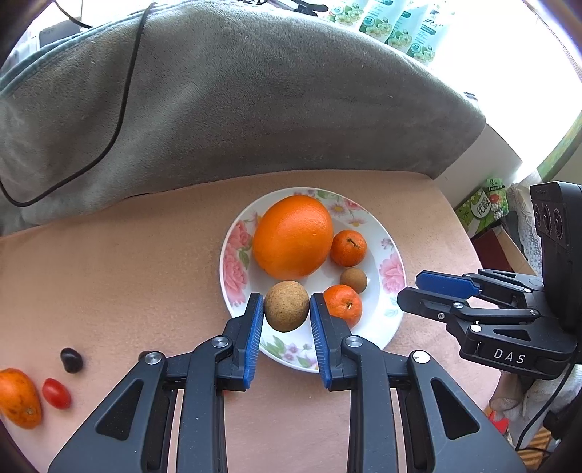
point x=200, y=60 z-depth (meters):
0.109
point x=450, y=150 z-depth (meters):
0.295
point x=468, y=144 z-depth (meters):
0.284
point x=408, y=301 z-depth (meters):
0.145
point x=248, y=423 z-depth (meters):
0.139
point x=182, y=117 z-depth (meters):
0.136
